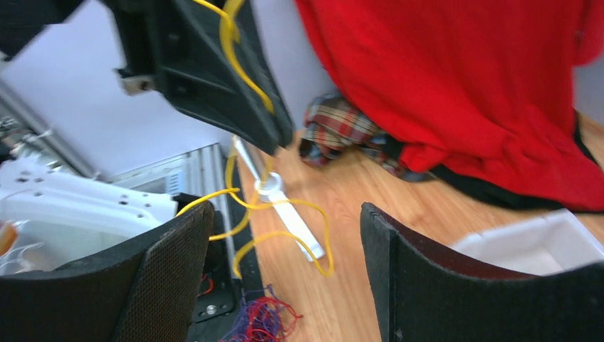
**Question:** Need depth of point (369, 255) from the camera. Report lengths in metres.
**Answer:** Close to 0.129 metres.

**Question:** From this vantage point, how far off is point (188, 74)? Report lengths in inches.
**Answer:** 6.5 inches.

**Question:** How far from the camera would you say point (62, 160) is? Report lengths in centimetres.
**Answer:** Roughly 63.4 centimetres from the viewpoint.

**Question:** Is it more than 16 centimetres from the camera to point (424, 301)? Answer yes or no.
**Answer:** no

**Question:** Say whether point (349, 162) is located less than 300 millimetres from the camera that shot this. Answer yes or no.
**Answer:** no

